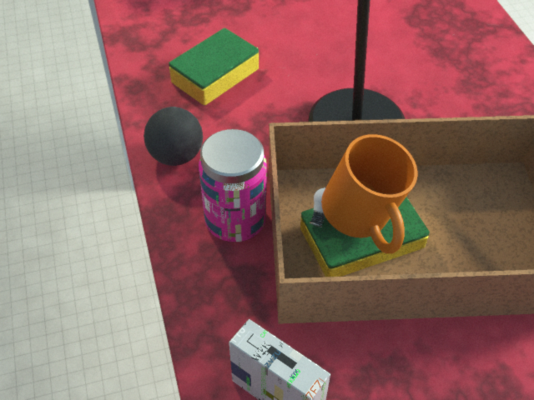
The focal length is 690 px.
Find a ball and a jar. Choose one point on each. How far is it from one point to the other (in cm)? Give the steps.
Ball: pixel (173, 136), depth ≈ 74.9 cm
Jar: pixel (233, 184), depth ≈ 65.8 cm
Gap across the image ≈ 8.9 cm
Depth gap = 74.9 - 65.8 = 9.1 cm
Straight-line distance = sqrt(gap across the image^2 + depth gap^2) = sqrt(8.9^2 + 9.1^2) = 12.7 cm
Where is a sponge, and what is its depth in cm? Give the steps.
Location: (214, 66)
Edges: (180, 88), (248, 42)
Apparent span = sqrt((248 - 180)^2 + (88 - 42)^2) = 82 px
Real span ≈ 10.6 cm
Distance from the camera = focal length * real span / apparent span = 690 * 10.6 / 82 = 89.2 cm
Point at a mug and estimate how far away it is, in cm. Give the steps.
Location: (364, 204)
Edges: (353, 237), (398, 143)
Apparent span = sqrt((398 - 353)^2 + (237 - 143)^2) = 104 px
Real span ≈ 10.0 cm
Distance from the camera = focal length * real span / apparent span = 690 * 10.0 / 104 = 66.3 cm
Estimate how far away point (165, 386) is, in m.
1.26
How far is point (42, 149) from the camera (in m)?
1.63
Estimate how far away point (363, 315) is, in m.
0.67
